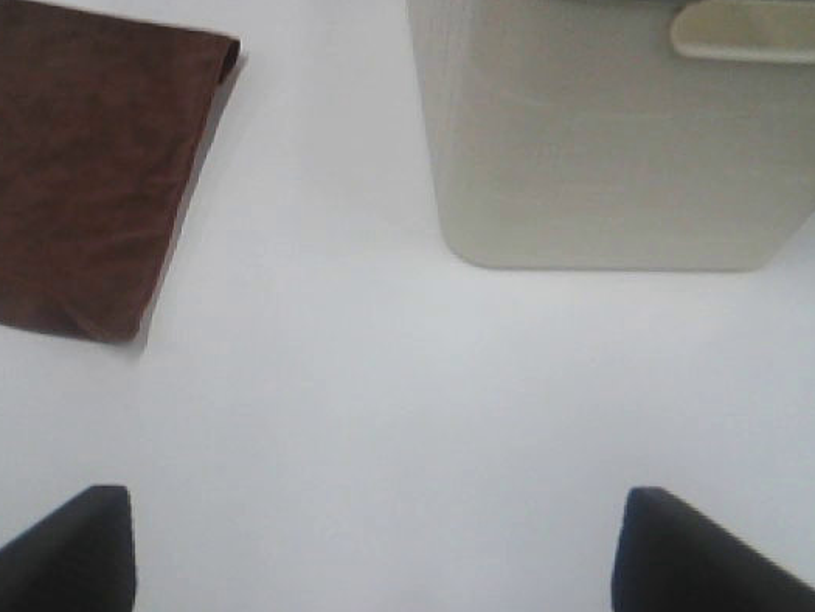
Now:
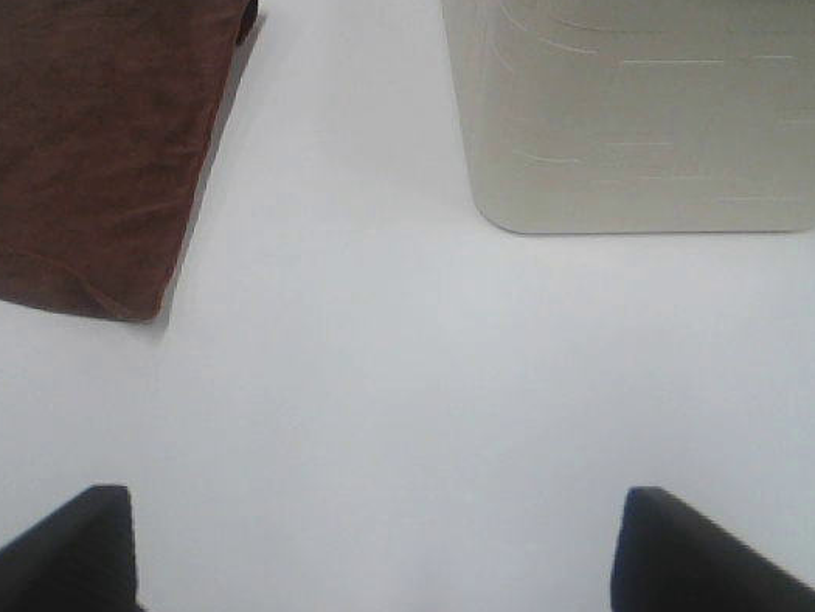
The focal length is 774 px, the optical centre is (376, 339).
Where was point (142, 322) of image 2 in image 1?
[120, 343]
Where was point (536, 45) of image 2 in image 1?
[501, 91]
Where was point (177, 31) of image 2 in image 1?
[161, 69]
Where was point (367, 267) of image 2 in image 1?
[340, 296]
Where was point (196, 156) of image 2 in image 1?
[177, 186]
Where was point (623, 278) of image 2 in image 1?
[582, 311]
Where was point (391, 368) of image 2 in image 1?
[363, 392]
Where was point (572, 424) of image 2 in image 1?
[534, 447]
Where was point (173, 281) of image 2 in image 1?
[151, 306]
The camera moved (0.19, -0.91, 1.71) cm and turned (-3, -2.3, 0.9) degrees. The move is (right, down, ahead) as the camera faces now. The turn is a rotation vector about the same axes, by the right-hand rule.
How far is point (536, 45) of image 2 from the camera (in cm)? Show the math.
In image 1: (501, 91)
Lens distortion: small
Without the rotation = (501, 91) rotated by (3, 2.3, -0.9) degrees = (531, 41)
Parallax in x = 531 - 536 = -5 px, too small to triangulate
Depth ~ 33.2 cm
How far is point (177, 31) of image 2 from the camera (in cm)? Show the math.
In image 1: (161, 69)
Lens distortion: small
Without the rotation = (161, 69) rotated by (3, 2.3, -0.9) degrees = (186, 29)
Parallax in x = 186 - 177 = 9 px, too small to triangulate
Depth ~ 54.2 cm
